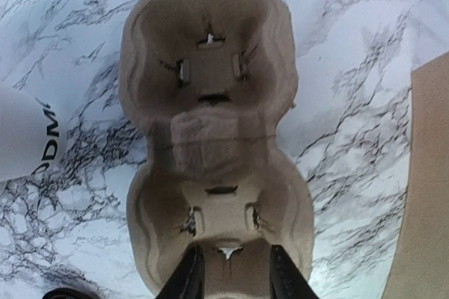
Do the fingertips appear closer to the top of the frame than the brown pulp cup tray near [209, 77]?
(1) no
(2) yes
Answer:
1
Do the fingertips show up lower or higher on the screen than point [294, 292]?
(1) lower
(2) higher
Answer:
2
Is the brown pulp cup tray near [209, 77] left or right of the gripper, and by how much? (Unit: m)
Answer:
left 0.019 metres
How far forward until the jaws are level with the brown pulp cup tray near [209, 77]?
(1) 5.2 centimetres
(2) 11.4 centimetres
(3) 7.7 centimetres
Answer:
2
